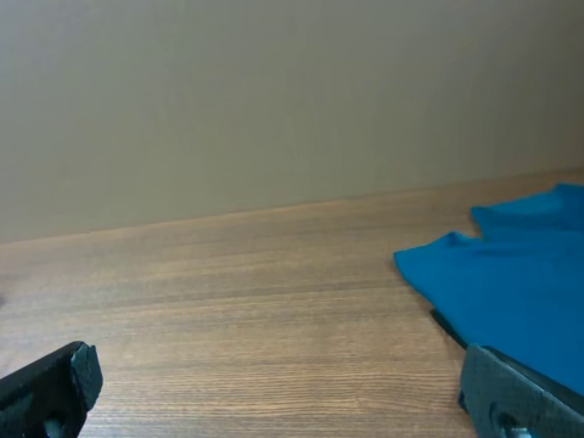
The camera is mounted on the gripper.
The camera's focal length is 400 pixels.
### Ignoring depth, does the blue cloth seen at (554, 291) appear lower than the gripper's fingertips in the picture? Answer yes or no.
No.

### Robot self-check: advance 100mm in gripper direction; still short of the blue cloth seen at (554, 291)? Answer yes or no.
Yes.

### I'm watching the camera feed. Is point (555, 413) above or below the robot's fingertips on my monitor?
Below.

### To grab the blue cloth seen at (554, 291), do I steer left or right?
Right.

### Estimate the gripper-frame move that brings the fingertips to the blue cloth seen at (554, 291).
244mm right; 136mm down; 223mm forward.

